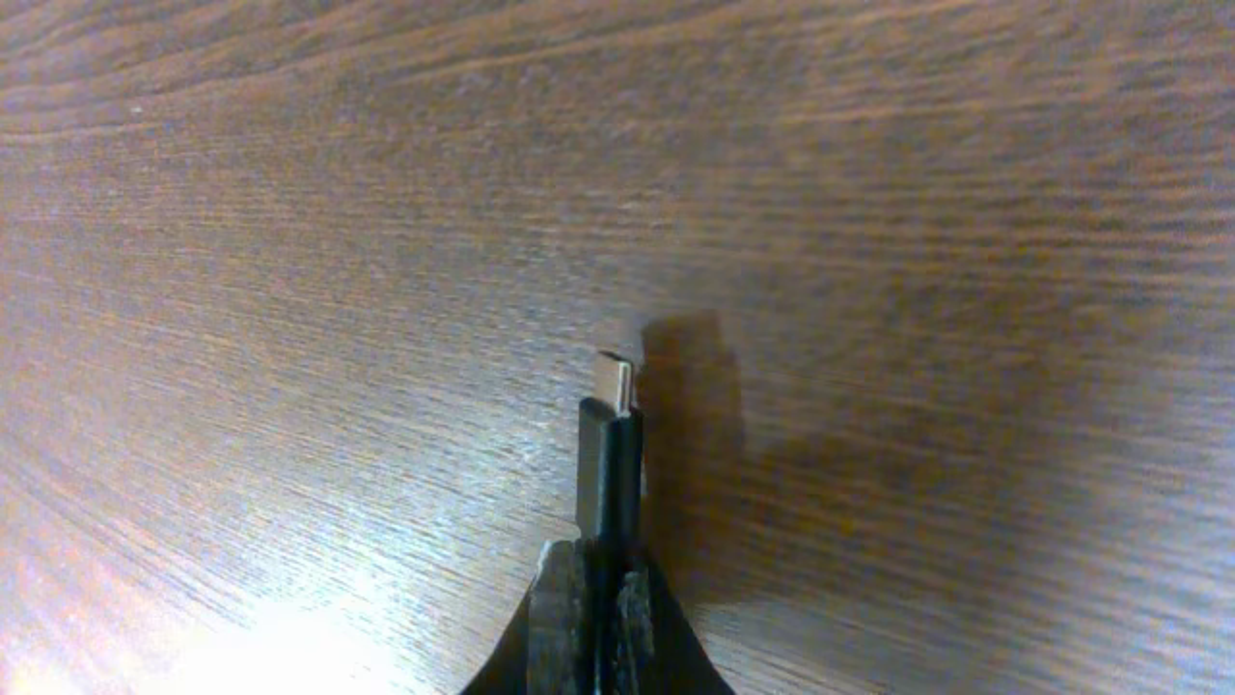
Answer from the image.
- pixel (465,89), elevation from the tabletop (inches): 0.0
